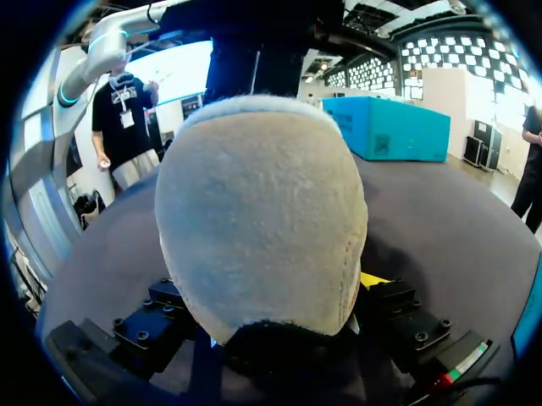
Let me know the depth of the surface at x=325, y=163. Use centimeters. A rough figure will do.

Roughly 4 centimeters.

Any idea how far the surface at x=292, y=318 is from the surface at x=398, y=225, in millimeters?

Roughly 174 millimeters.

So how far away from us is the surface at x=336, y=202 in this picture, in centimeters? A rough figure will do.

Roughly 5 centimeters.

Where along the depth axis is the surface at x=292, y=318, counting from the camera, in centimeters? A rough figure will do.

Roughly 5 centimeters.

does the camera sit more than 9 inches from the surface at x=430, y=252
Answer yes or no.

No.

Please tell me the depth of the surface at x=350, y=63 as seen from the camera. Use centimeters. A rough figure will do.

Roughly 426 centimeters.

